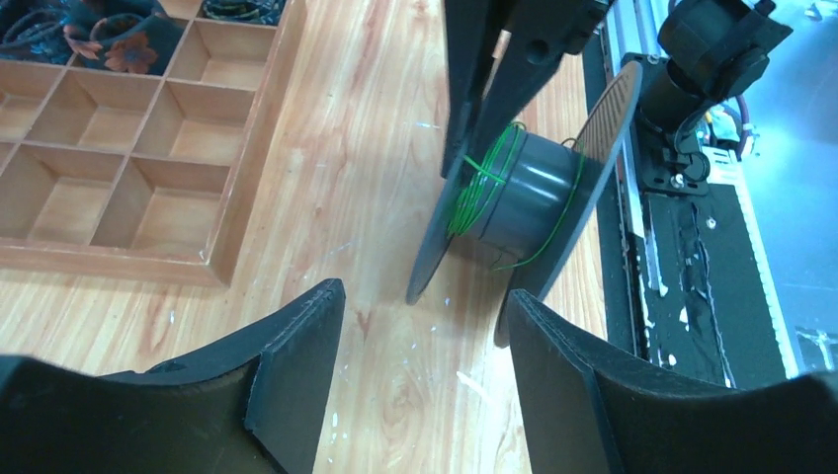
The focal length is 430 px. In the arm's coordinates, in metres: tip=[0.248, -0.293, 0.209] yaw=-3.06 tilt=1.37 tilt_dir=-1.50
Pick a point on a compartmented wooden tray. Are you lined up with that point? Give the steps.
Compartmented wooden tray: at (134, 150)
Spot straight below the gripper: (415, 390)
Offset right in the picture ≈ -0.235 m
Offset up in the picture ≈ 0.170 m
Picture right, in the arm's axes = (cos(yaw), sin(yaw)) = (cos(-3.06), sin(-3.06)) = (-0.997, -0.082)
Picture up, in the arm's axes = (-sin(yaw), cos(yaw)) = (0.082, -0.997)
Move = offset right × picture right + offset up × picture up = -0.235 × (-0.997, -0.082) + 0.170 × (0.082, -0.997) = (0.248, -0.150) m
Target = tip + move = (0.248, -0.293) + (0.248, -0.150) = (0.496, -0.443) m
Length of the move = √(0.248² + (-0.150)²) = 0.290 m
Lined up (within 0.02 m)? 0.290 ≥ 0.02, so no
